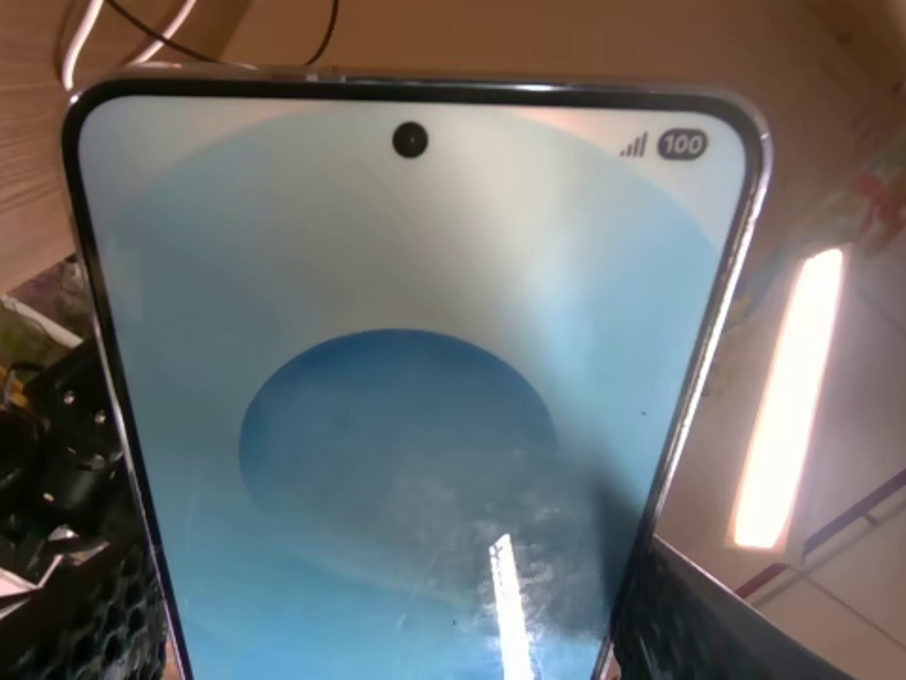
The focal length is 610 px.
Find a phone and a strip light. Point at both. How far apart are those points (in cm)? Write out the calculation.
Phone: pixel (412, 263), depth ≈ 6.5 cm
Strip light: pixel (805, 337), depth ≈ 192.8 cm
Difference across the image ≈ 130.5 cm
Depth difference = 192.8 - 6.5 = 186.3 cm
Straight-line distance = sqrt(difference across the image^2 + depth difference^2) = sqrt(130.5^2 + 186.3^2) = 227.5 cm
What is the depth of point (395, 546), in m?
0.082
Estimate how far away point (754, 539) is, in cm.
170.8
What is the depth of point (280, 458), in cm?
7.6
